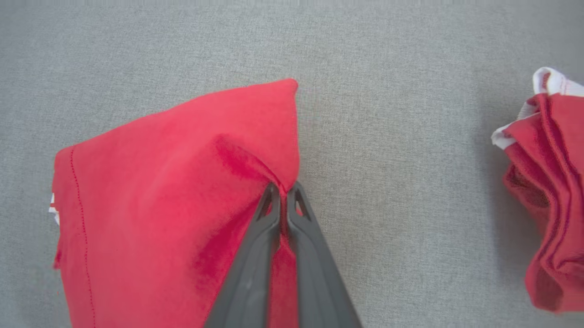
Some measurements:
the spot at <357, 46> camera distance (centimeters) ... 22
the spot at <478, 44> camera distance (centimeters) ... 22
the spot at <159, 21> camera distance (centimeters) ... 23
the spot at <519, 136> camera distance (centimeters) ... 14
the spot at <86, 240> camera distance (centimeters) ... 16
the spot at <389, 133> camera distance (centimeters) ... 19
